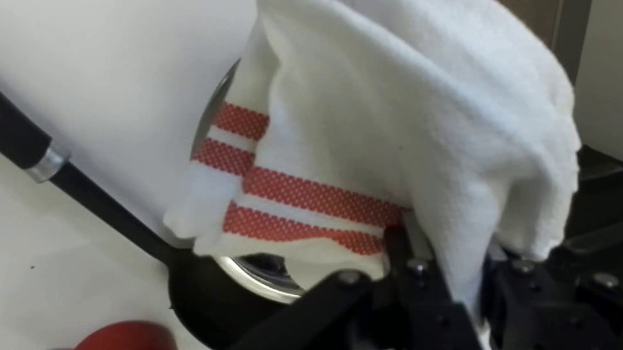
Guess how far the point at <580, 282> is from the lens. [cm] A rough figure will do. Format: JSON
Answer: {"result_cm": 11}
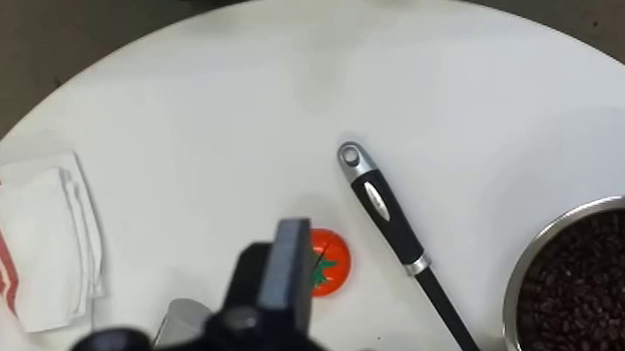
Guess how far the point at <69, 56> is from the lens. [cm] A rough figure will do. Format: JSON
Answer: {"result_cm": 148}
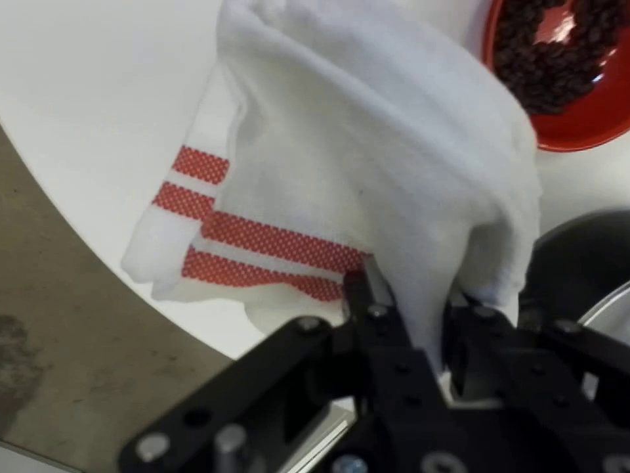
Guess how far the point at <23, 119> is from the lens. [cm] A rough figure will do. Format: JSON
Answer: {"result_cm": 31}
